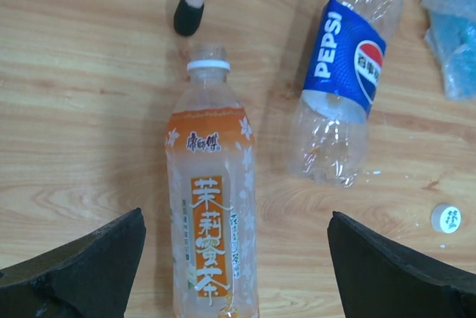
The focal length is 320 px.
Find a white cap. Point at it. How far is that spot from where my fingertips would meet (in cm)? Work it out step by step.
Where the fingertips would meet: at (235, 218), depth ≈ 14.9 cm
White cap: at (447, 214), depth ≈ 33.8 cm
Ahead = object depth - fingertip depth = 33.8 - 14.9 = 18.9 cm
Right of the fingertips ≈ 22.4 cm
Down from the fingertips ≈ 1.9 cm
Straight-line distance = √(ahead² + right² + down²) = √(18.9² + 22.4² + 1.9²) = 29.4 cm
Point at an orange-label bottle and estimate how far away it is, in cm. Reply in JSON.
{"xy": [210, 140], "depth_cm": 20.2}
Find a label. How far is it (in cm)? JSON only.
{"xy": [349, 49], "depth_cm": 24.9}
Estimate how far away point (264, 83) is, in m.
0.276
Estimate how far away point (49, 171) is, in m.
0.233
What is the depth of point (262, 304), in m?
0.292
